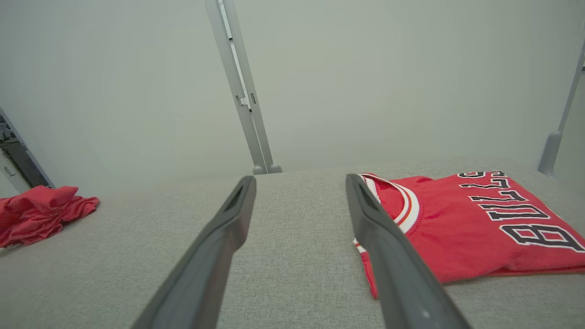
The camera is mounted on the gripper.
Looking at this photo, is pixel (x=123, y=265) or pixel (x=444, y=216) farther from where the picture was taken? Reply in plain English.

Of pixel (x=123, y=265) and pixel (x=444, y=216), the camera is farther from pixel (x=123, y=265).

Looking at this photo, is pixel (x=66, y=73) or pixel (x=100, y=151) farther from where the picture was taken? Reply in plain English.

Of pixel (x=66, y=73) and pixel (x=100, y=151), the camera is farther from pixel (x=100, y=151).

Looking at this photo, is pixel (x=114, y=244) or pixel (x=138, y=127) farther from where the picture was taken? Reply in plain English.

Of pixel (x=114, y=244) and pixel (x=138, y=127), the camera is farther from pixel (x=138, y=127).

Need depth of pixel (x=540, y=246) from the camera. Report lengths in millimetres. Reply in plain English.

Pixel (x=540, y=246) has a depth from the camera of 203 mm.

